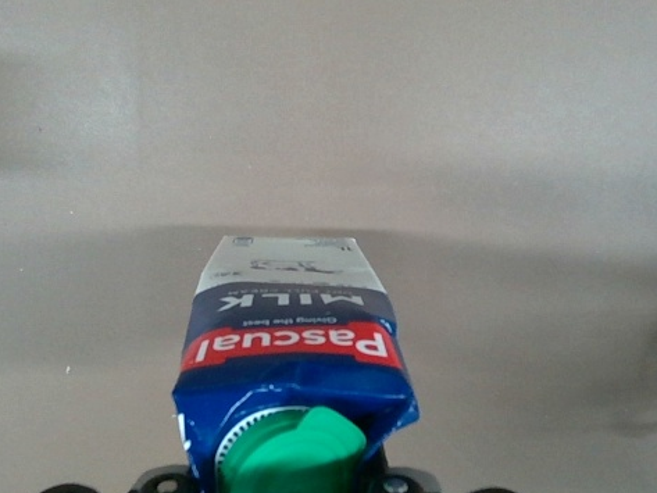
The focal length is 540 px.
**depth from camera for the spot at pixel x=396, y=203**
39.1 cm.

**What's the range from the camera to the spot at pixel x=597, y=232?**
40.5 cm.

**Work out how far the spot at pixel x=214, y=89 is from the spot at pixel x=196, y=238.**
10.3 cm.

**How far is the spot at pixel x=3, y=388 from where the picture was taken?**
39.6 cm.

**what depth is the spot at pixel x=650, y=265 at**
41.3 cm.

